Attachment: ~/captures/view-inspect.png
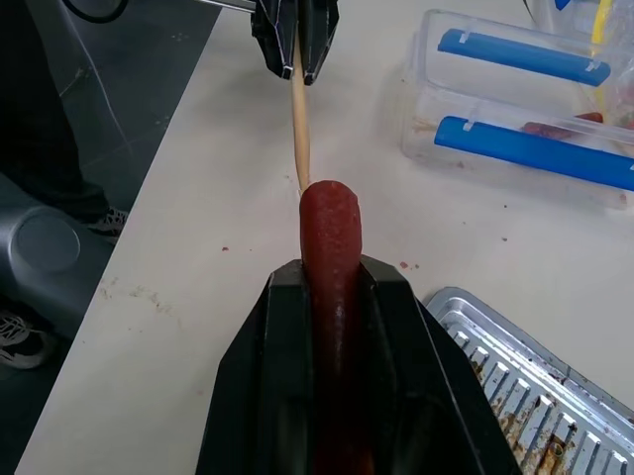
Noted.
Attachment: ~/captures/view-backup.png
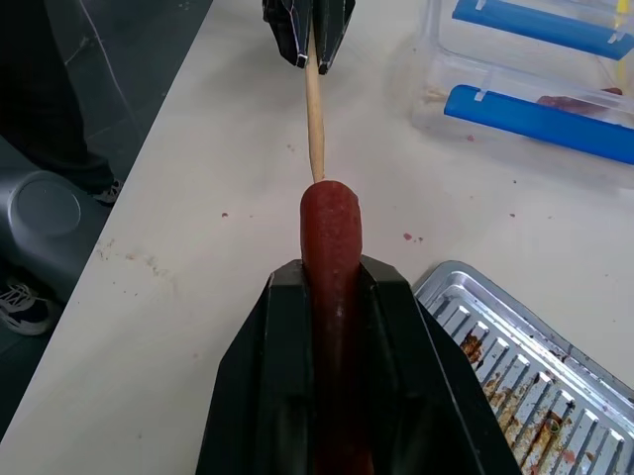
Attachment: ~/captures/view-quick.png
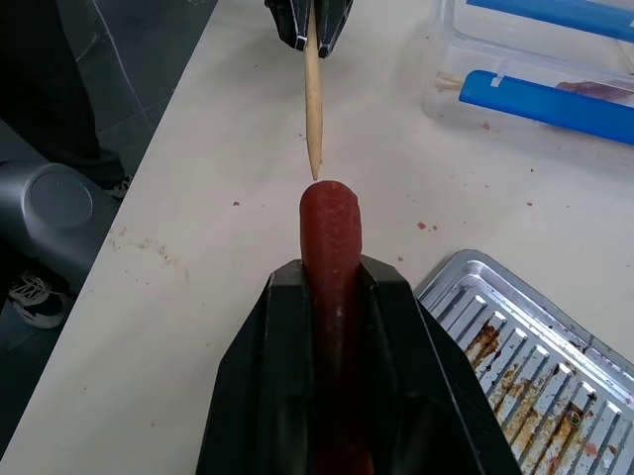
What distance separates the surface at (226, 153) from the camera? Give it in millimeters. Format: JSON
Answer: {"answer_mm": 225}
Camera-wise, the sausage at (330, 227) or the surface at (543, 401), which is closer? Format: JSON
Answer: {"answer": "sausage at (330, 227)"}
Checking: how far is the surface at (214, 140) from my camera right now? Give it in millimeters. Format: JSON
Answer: {"answer_mm": 229}
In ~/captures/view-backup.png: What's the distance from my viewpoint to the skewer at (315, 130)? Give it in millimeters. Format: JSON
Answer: {"answer_mm": 135}
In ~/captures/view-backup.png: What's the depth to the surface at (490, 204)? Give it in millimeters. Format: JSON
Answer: {"answer_mm": 251}
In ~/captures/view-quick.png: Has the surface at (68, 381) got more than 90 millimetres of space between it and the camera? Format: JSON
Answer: {"answer": true}
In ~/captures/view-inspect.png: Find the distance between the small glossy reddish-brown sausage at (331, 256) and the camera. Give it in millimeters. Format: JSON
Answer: {"answer_mm": 85}
